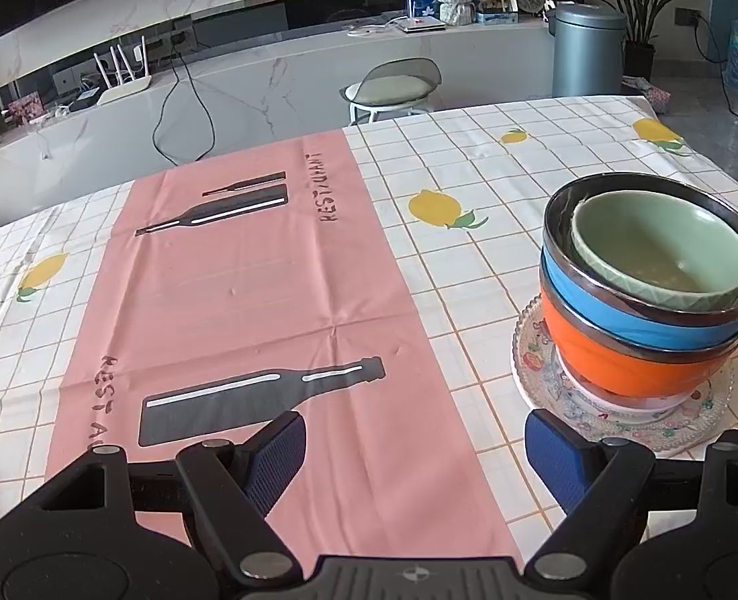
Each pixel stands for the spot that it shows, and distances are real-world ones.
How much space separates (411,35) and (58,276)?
4.377ft

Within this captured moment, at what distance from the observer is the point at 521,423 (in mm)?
273

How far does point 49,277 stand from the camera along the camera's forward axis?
0.461 m

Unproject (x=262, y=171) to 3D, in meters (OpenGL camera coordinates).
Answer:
(-0.123, 0.146, -0.555)

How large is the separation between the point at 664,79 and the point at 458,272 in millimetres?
2066

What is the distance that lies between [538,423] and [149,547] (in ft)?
0.336

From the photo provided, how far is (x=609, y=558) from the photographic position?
5.9cm

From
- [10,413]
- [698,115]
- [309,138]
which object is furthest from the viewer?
[698,115]

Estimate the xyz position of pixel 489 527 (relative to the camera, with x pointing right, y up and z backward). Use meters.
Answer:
(0.059, -0.115, -0.229)

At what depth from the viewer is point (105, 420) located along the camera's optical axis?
311 mm

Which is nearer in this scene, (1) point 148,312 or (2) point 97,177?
(1) point 148,312

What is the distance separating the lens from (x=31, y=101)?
4.851 ft

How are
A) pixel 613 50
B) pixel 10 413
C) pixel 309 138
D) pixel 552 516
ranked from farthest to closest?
pixel 613 50 > pixel 309 138 > pixel 10 413 > pixel 552 516

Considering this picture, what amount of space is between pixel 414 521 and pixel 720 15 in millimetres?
2576

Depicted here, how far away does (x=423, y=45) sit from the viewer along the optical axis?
1439 mm

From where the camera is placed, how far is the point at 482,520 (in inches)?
9.18

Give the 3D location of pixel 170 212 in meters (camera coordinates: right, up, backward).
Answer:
(-0.219, 0.095, -0.515)

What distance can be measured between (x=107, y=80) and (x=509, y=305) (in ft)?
5.546

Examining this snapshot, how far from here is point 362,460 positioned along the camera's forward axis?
10.65 inches

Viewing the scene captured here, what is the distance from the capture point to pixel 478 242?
40.6 centimetres

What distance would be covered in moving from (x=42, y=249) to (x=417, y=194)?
0.445 meters

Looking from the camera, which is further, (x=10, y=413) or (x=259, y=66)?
(x=259, y=66)

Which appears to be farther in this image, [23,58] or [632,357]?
[23,58]
